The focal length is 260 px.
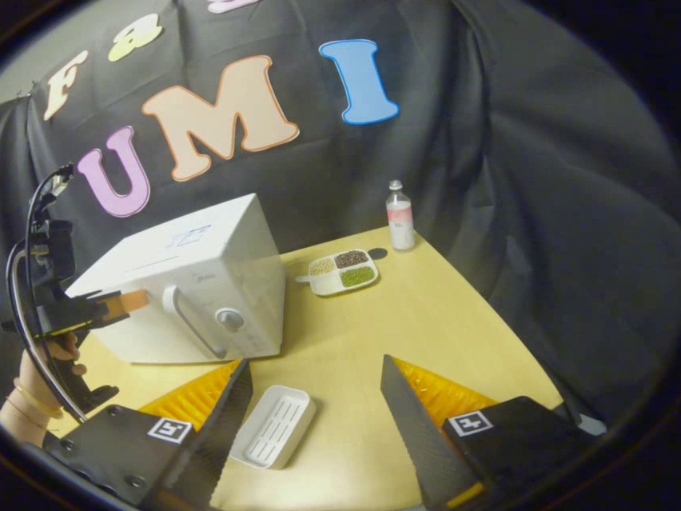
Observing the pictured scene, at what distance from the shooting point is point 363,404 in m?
0.300

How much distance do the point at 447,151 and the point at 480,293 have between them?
628 mm

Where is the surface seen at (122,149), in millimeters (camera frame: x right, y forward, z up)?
(-601, 461, 350)

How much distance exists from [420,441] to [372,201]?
2.268 ft

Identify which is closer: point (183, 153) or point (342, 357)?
point (342, 357)

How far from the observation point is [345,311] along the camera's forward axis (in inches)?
19.13

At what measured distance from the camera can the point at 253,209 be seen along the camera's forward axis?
1.594 feet

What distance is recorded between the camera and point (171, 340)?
0.357 metres

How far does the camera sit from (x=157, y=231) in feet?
1.514

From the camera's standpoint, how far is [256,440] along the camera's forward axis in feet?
0.826

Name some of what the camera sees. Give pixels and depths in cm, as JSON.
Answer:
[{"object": "knob", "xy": [230, 321], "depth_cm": 33.4}, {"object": "small bottle", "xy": [399, 217], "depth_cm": 57.9}, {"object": "white divided tray", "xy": [341, 272], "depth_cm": 58.9}, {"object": "white ridged dish", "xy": [272, 427], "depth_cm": 27.3}]

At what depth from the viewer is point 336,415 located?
290mm

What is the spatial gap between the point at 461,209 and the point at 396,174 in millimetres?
288

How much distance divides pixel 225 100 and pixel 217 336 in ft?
1.996

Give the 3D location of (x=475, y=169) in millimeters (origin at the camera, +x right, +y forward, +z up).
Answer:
(456, 716, 319)

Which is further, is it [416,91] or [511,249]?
[511,249]

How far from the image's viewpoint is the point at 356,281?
549 mm

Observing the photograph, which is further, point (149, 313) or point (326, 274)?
point (326, 274)
